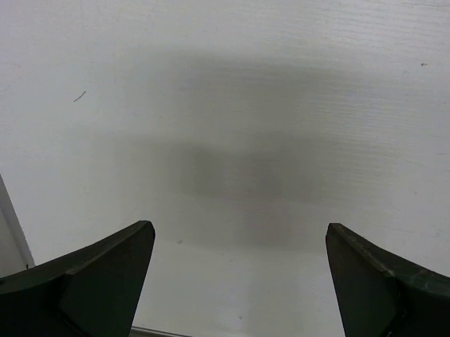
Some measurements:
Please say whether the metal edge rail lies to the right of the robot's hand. No
